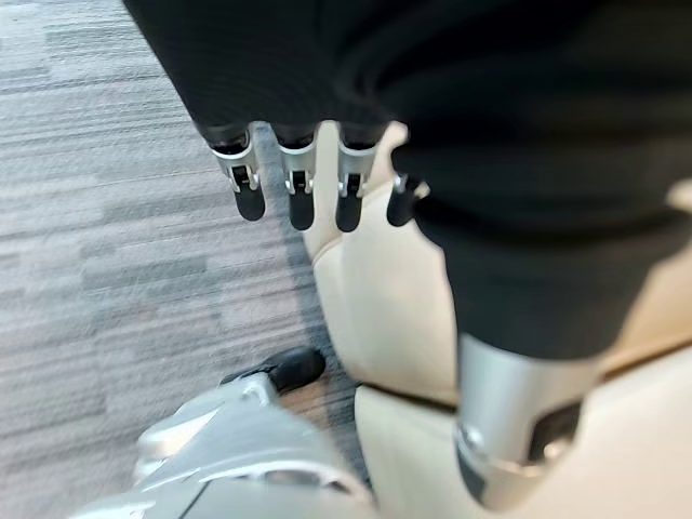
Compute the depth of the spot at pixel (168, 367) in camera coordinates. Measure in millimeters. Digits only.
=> 557
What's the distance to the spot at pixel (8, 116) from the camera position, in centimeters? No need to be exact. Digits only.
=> 57
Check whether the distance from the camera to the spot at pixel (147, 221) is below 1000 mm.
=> Yes.
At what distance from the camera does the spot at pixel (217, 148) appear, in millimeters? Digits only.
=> 136
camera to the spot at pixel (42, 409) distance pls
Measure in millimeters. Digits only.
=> 517
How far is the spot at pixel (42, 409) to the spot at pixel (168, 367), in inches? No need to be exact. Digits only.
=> 7
